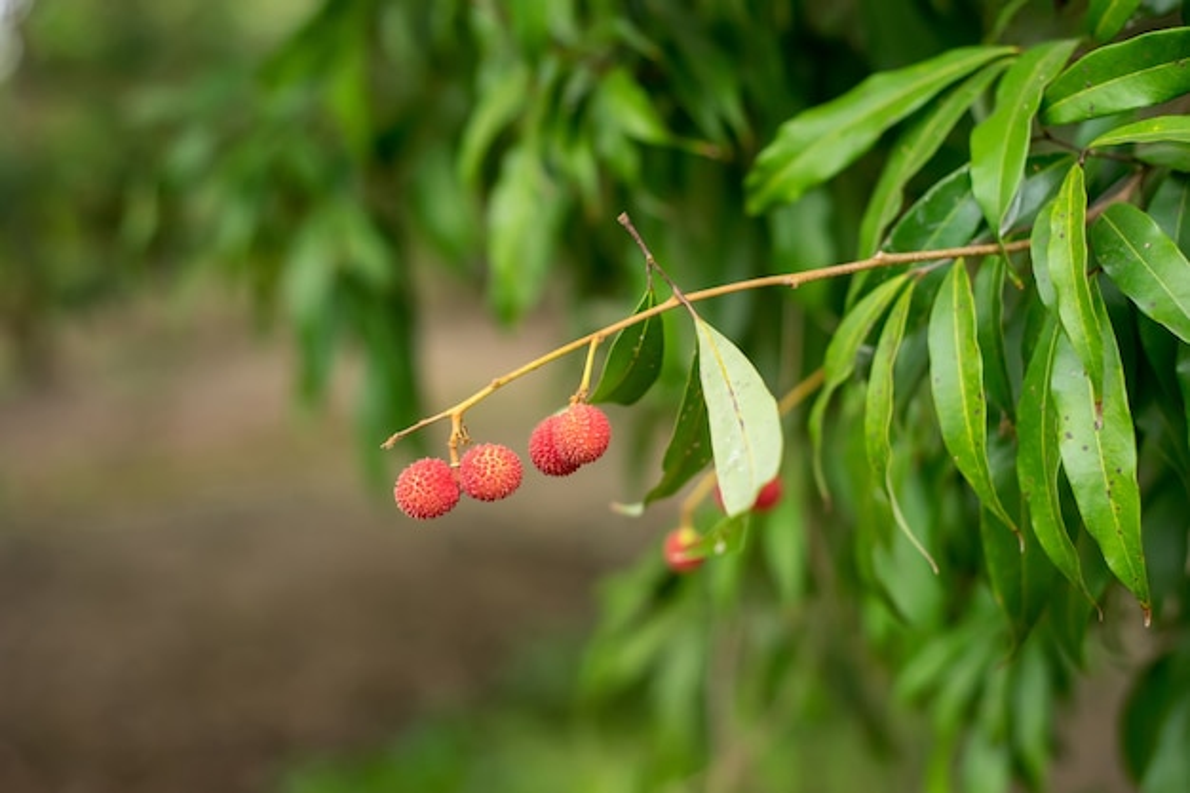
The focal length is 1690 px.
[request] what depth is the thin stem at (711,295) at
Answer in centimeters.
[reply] 68.6 centimeters
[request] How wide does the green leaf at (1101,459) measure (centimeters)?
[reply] 3.1 centimeters
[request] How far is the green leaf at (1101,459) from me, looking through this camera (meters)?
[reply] 0.712 meters
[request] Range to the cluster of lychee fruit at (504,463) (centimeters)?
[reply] 72.1 centimeters
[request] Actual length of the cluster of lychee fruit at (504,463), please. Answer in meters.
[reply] 0.097 meters
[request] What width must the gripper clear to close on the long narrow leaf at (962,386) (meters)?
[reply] 0.021 meters
